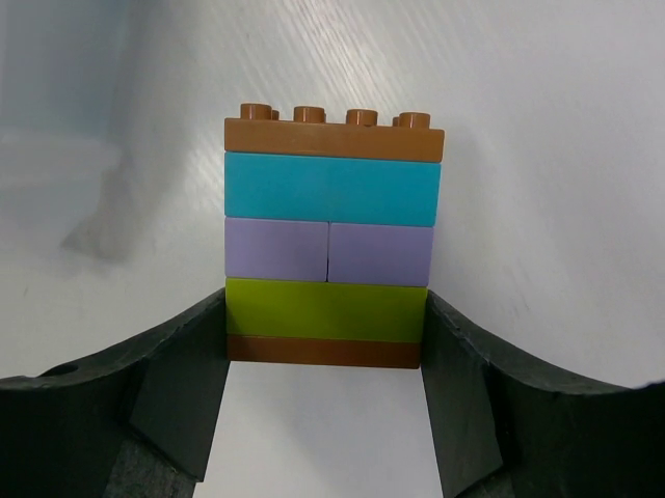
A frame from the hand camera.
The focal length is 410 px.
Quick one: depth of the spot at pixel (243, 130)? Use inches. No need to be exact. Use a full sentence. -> In this image, the depth of the spot at pixel (243, 130) is roughly 4 inches.
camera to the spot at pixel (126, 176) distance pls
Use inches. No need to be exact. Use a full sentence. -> In this image, the depth of the spot at pixel (126, 176) is roughly 8 inches.
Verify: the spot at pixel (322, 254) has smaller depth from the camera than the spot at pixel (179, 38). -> Yes.
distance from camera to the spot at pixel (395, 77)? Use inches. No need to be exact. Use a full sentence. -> In this image, the depth of the spot at pixel (395, 77) is roughly 7 inches.
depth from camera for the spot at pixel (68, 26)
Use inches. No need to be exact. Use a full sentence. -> In camera coordinates, the spot at pixel (68, 26) has a depth of 7 inches.
